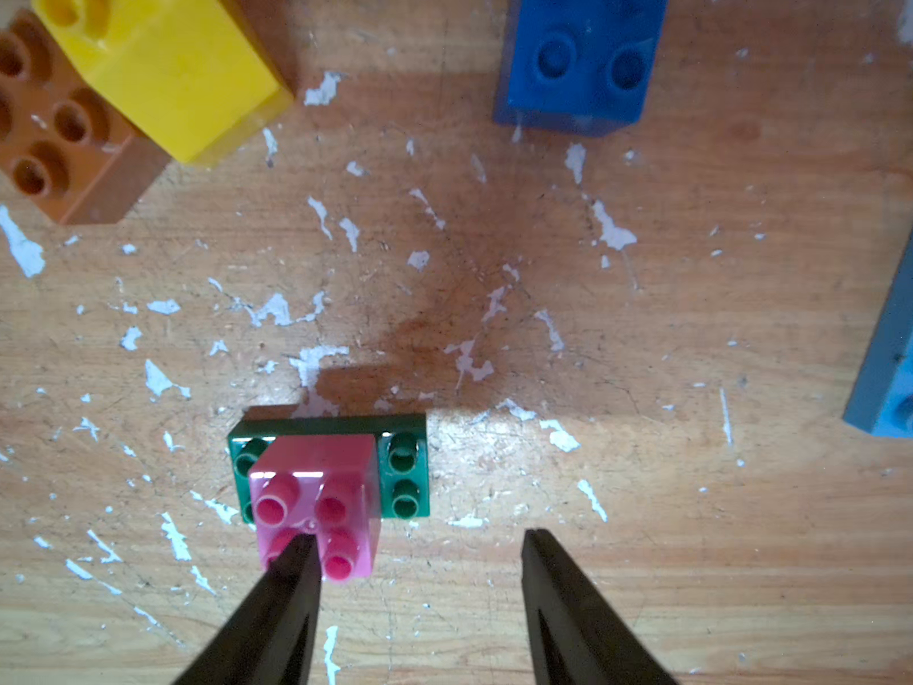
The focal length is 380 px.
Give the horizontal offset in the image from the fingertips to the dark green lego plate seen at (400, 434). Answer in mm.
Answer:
left 7 mm
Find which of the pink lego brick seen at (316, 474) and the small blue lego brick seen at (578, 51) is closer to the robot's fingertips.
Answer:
the pink lego brick
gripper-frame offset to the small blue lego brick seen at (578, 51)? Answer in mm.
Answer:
right 35 mm, up 103 mm, forward 43 mm
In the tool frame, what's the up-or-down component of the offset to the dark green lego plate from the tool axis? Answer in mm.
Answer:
up 8 mm
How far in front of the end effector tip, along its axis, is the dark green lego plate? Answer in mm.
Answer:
roughly 31 mm
